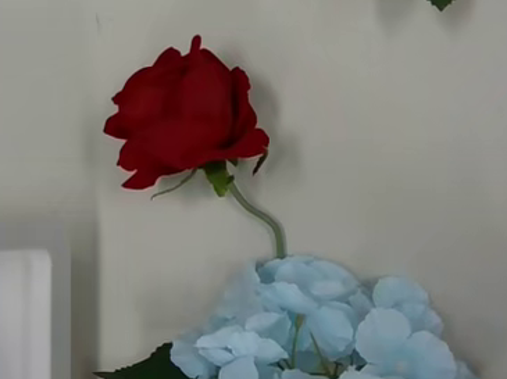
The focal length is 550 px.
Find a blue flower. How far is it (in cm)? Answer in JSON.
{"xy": [385, 342], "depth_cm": 27.8}
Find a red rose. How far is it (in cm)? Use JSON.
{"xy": [174, 113], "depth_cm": 29.4}
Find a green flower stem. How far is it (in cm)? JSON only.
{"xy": [281, 246], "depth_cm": 33.9}
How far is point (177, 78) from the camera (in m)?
0.303
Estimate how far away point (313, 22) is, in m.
0.343
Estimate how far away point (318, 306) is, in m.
0.291
